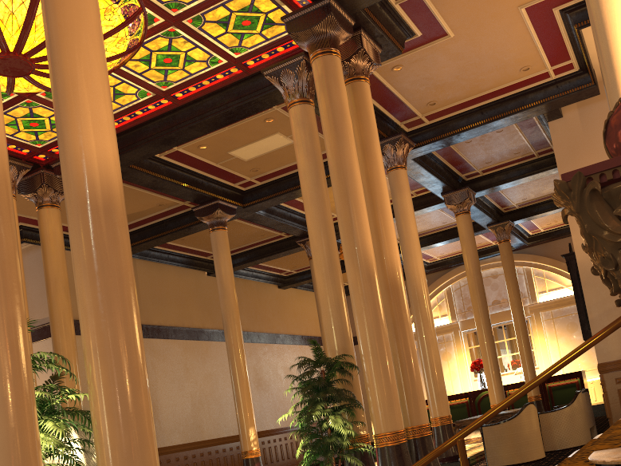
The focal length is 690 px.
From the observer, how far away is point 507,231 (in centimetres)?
1950

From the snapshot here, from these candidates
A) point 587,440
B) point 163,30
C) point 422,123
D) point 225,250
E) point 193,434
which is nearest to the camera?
point 163,30

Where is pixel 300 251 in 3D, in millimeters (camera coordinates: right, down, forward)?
(-273, 559, 20287)

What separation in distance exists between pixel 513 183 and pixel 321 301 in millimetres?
8876

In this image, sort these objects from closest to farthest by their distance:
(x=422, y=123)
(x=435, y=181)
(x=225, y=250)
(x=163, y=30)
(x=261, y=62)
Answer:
(x=163, y=30)
(x=261, y=62)
(x=422, y=123)
(x=225, y=250)
(x=435, y=181)

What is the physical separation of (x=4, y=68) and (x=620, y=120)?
814 cm

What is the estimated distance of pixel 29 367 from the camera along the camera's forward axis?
3539 mm

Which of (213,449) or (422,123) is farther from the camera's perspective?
(213,449)

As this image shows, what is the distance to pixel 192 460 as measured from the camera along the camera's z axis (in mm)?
17105

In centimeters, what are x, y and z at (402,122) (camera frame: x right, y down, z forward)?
(163, -195, 1277)

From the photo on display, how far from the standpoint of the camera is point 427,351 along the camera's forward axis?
11584mm

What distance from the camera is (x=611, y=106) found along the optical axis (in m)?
3.03

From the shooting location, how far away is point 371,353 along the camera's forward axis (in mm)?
7515

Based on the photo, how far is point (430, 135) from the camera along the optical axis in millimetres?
13095

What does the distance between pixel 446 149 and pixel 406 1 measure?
5462 mm

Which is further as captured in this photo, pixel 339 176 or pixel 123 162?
pixel 123 162

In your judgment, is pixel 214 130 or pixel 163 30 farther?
pixel 214 130

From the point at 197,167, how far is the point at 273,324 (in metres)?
9.93

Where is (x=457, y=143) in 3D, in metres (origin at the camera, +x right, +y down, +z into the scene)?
(2.77, -1.67, 13.30)

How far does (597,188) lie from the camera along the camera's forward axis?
1.11m

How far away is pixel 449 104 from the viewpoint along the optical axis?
1238 cm

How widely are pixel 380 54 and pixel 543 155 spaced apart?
7203 millimetres

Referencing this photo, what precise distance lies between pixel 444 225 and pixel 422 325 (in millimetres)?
8725
